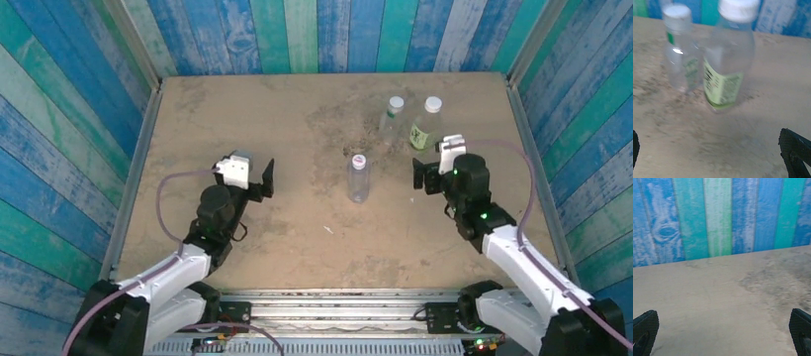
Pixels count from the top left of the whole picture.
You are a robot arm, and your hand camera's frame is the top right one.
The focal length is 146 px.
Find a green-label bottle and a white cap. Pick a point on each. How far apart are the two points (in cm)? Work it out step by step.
Green-label bottle: at (725, 79), depth ≈ 19.7 cm
White cap: at (676, 12), depth ≈ 20.0 cm
Gap in the image plane ≈ 11.6 cm
Depth gap = 20.0 − 19.7 = 0.3 cm
Distance = √(gap in the image plane² + depth gap²) = √(11.6² + 0.3²) = 11.6 cm
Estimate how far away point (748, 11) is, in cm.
14.2
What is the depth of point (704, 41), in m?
0.434
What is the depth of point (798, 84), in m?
0.346
